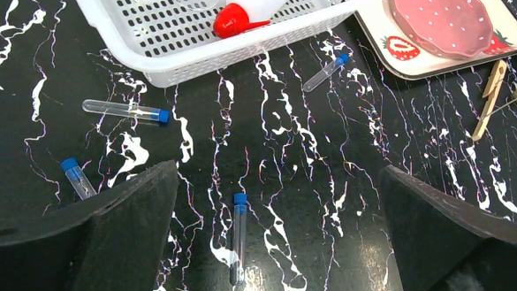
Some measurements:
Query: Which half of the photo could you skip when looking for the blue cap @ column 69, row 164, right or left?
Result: Right
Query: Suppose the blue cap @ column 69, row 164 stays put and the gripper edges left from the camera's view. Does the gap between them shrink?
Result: Yes
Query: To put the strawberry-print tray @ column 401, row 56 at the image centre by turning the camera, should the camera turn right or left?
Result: Right
